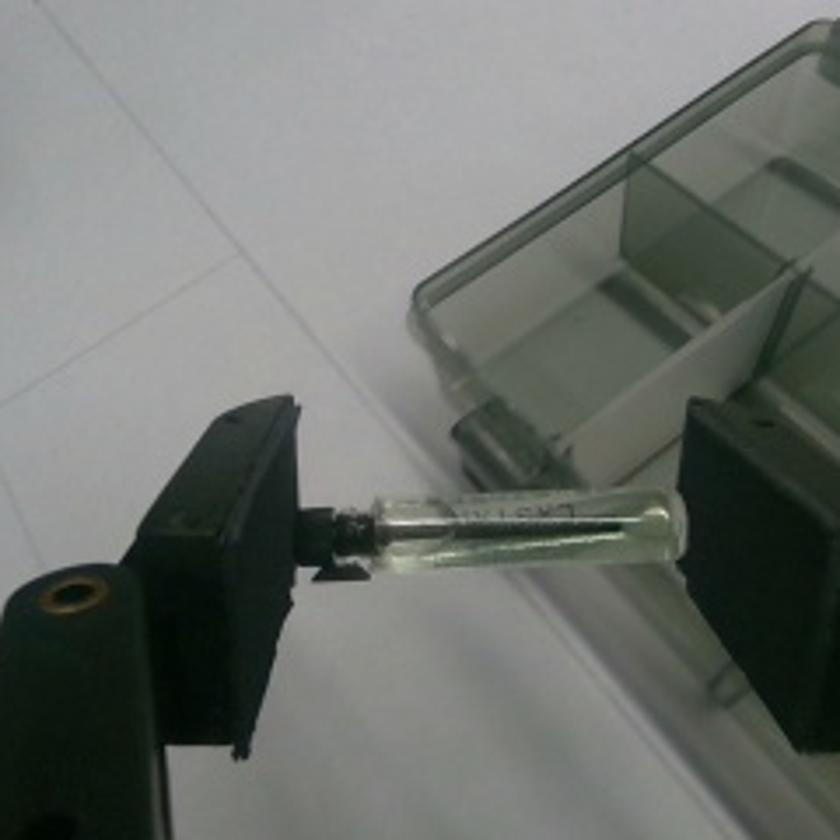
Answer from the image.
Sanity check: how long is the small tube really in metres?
0.037

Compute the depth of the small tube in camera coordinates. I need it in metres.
0.084

